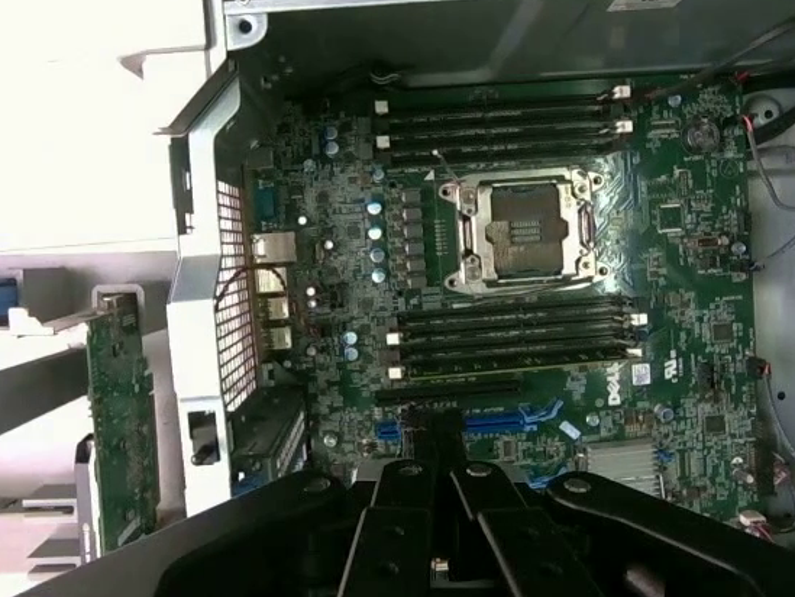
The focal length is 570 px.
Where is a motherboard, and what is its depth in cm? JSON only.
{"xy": [522, 257], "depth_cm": 34.9}
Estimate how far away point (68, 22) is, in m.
0.20
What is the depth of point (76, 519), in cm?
34.5
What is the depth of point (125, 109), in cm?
36.5
